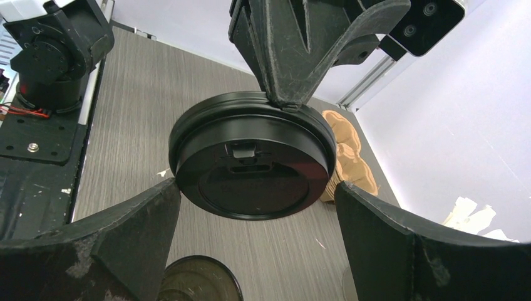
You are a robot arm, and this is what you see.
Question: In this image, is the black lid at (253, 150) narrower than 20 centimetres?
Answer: yes

